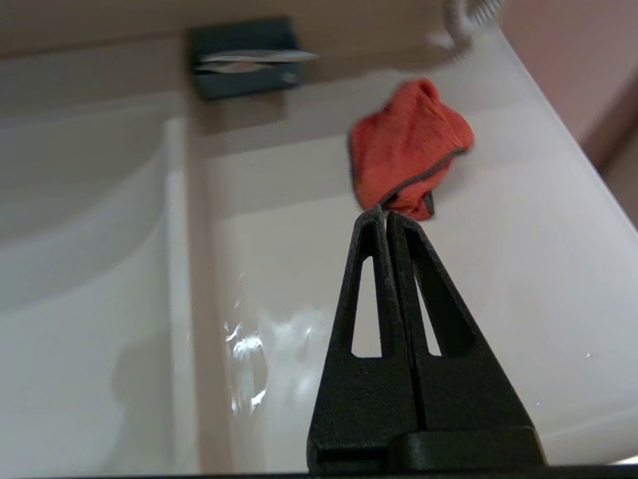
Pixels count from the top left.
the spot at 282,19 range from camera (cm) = 44
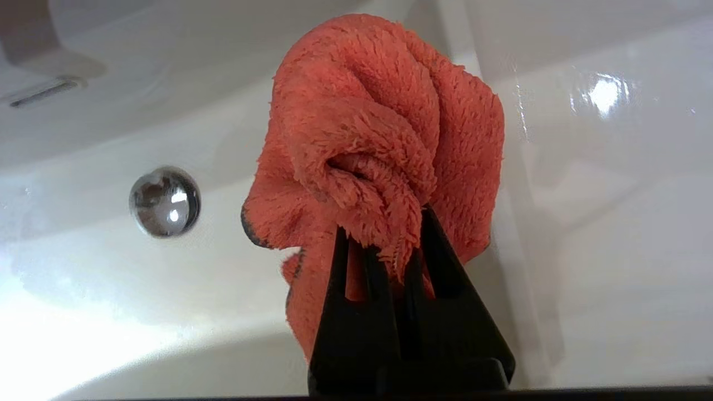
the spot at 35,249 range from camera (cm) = 39
